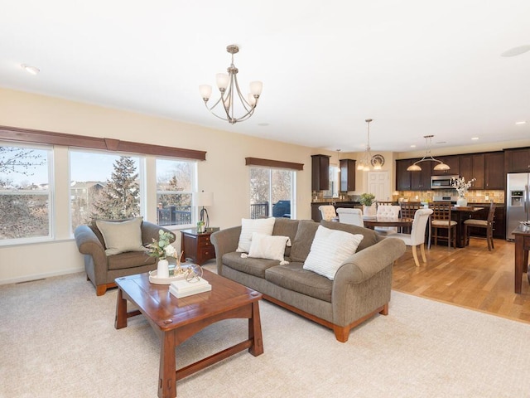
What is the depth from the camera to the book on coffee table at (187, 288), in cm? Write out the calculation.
Edges: (168, 291), (209, 283)
Actual size across the view ≈ 32.5 cm
Apparent size = √((209 − 168)² + (291 − 283)²) = 42 px
Focal length ≈ 280 px
Depth = focal length × actual size ÷ apparent size = 280 × 32.5 ÷ 42 = 216.7 cm
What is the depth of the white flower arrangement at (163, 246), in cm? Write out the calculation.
Edges: (146, 250), (175, 250)
Actual size across the view ≈ 25.8 cm
Apparent size = 175 − 146 = 29 px
Depth = focal length × actual size ÷ apparent size = 280 × 25.8 ÷ 29 = 249.1 cm
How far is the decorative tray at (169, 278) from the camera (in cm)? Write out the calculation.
Edges: (148, 275), (183, 279)
Actual size across the view ≈ 30.4 cm
Apparent size = √((183 − 148)² + (279 − 275)²) = 35 px
Depth = focal length × actual size ÷ apparent size = 280 × 30.4 ÷ 35 = 243.2 cm
